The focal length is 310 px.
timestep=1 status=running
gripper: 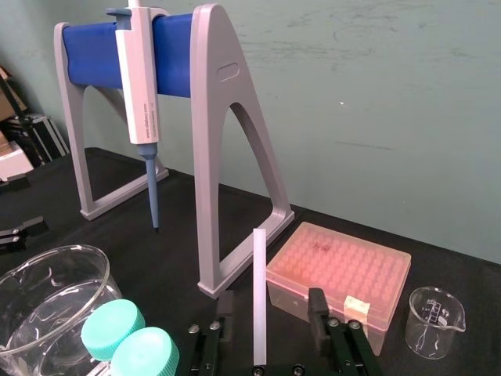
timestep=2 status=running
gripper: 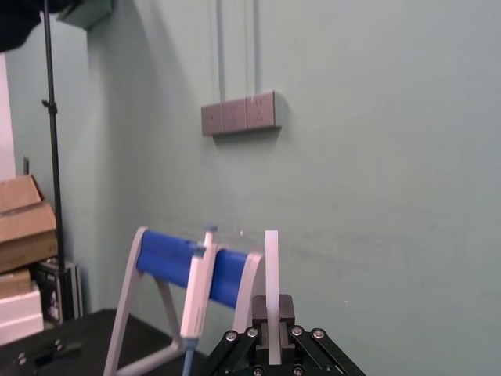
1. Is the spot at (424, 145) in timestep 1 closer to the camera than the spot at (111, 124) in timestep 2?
yes
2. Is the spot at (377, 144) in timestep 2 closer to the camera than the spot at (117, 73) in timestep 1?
no
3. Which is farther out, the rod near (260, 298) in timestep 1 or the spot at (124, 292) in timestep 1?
the spot at (124, 292) in timestep 1
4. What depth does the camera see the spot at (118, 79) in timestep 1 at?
about 35.1cm
